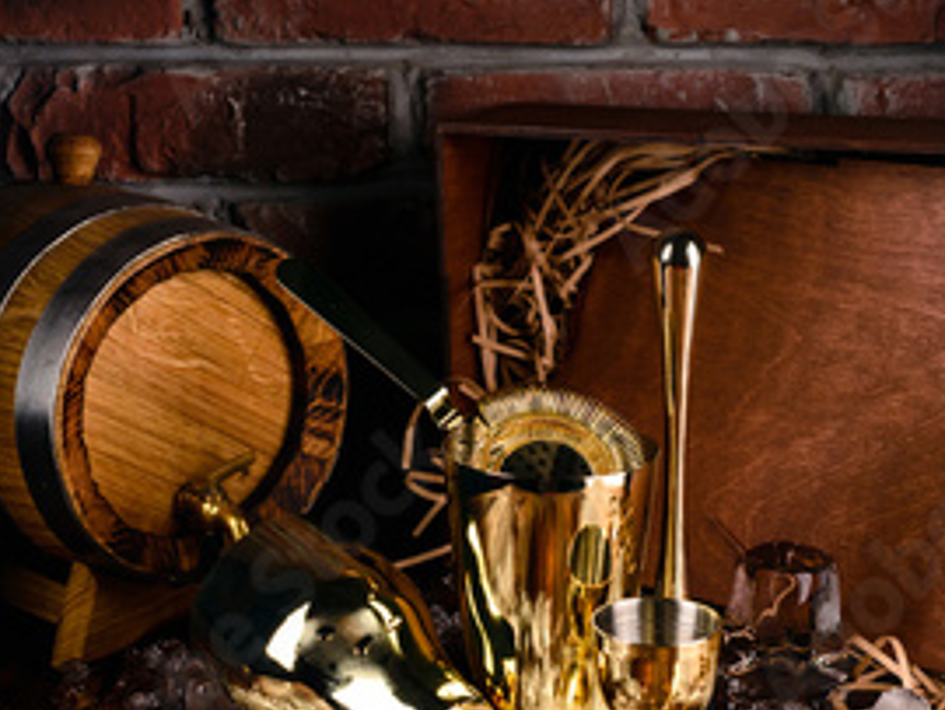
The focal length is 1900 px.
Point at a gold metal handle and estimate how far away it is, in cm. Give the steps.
Pixel: (677, 389)
Edges: (673, 599), (677, 232)
Size in pixels = sqrt((677 - 673)^2 + (599 - 232)^2) = 367 px
True size ≈ 17.1 cm
Depth = focal length * true size / size in pixels = 1900 * 17.1 / 367 = 88.5 cm
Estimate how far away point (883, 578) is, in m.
0.991
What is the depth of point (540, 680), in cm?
90.6
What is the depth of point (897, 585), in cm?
98.7
